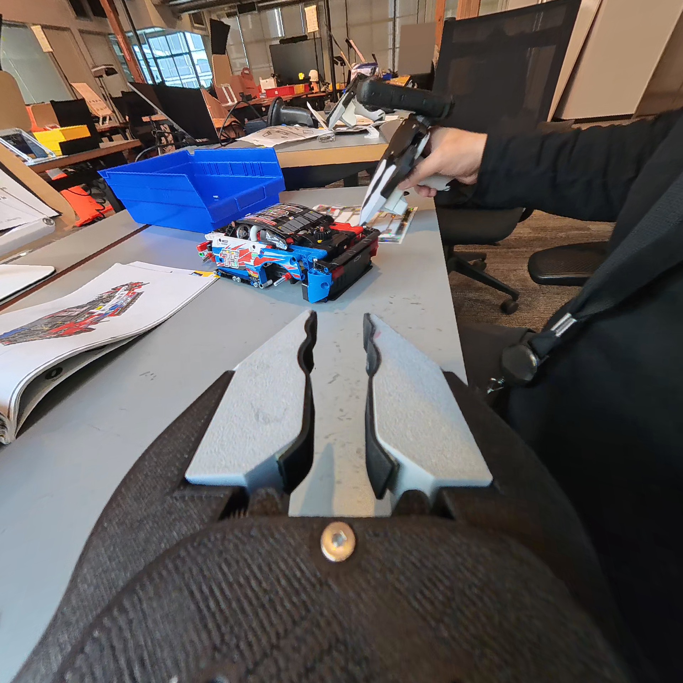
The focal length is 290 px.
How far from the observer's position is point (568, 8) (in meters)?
0.925

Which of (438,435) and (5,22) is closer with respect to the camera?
(438,435)

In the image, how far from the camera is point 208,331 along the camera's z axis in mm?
305

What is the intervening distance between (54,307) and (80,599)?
1.505ft

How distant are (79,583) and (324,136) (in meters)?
0.867

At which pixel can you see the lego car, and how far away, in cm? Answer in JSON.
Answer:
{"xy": [288, 251], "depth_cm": 31.5}

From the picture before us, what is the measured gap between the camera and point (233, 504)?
0.061m

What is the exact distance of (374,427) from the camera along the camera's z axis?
75mm

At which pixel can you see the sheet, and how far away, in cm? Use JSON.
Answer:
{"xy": [391, 221], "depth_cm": 48.5}

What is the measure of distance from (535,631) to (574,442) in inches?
7.34

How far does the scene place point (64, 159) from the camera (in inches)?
57.93

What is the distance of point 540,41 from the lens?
0.985 metres

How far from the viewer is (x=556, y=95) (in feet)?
14.052

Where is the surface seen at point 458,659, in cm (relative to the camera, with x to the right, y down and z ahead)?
(1.6, 4.3, 3.8)

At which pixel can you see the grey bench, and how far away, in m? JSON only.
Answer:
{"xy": [111, 425], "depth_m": 0.224}

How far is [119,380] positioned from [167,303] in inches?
4.88

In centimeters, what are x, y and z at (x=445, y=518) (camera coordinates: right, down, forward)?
(2.2, 3.7, 6.0)

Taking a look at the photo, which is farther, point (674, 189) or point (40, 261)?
point (40, 261)

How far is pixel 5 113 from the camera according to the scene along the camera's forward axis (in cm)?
136.0

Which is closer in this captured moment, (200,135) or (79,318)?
(79,318)
